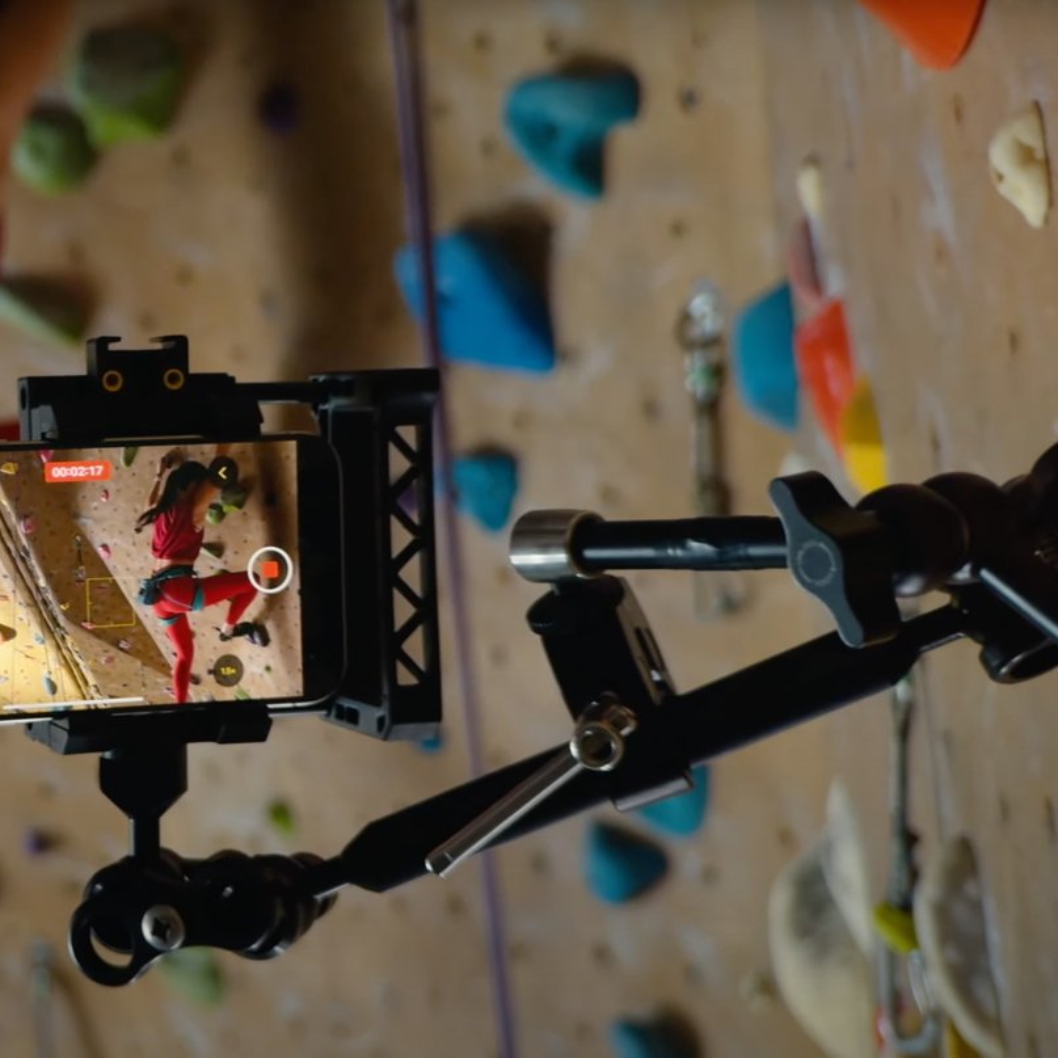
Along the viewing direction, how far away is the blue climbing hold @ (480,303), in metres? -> 3.19 m.
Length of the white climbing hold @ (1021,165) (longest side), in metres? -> 0.10 m.
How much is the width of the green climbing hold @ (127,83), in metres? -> 0.17 m.
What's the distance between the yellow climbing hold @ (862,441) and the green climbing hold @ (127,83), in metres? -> 1.15 m.
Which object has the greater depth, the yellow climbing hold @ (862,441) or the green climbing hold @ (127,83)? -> The green climbing hold.
